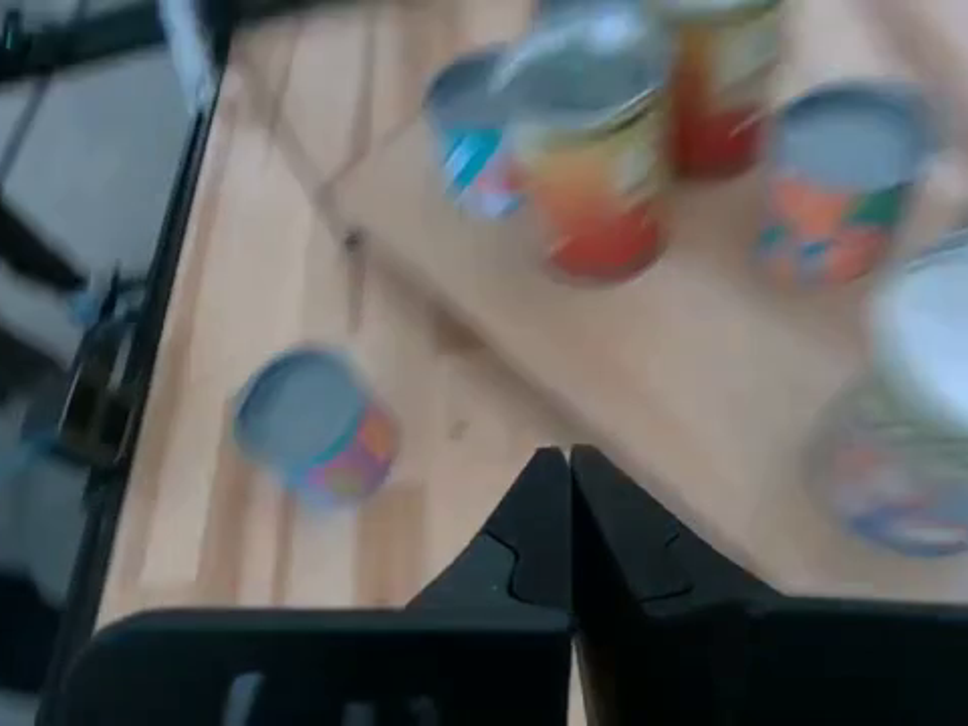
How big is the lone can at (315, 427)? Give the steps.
Actual size ~ 8.3 cm
Edges: (259, 371), (376, 488)
Apparent size = sqrt((376 - 259)**2 + (488 - 371)**2) = 165 px
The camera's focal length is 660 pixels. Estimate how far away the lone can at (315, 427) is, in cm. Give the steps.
Distance = focal length * actual size / apparent size = 660 * 8.3 / 165 = 33.2 cm
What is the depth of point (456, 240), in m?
0.36
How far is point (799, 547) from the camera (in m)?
0.24
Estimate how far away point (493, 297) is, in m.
0.34
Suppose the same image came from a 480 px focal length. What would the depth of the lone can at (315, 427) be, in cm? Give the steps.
Distance = focal length * actual size / apparent size = 480 * 8.3 / 165 = 24.1 cm
